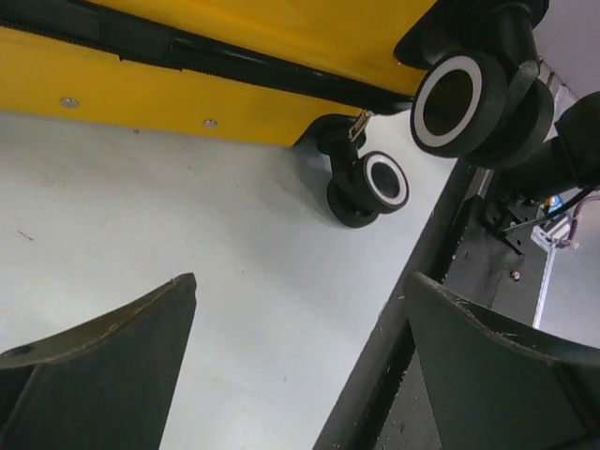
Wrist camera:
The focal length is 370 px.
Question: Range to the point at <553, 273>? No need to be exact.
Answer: approximately 17 in

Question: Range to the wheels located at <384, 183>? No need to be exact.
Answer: approximately 12 in

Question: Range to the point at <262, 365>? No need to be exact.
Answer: approximately 10 in

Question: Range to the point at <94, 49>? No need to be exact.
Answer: approximately 7 in

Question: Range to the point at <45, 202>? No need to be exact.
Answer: approximately 9 in

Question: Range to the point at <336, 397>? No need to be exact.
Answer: approximately 11 in

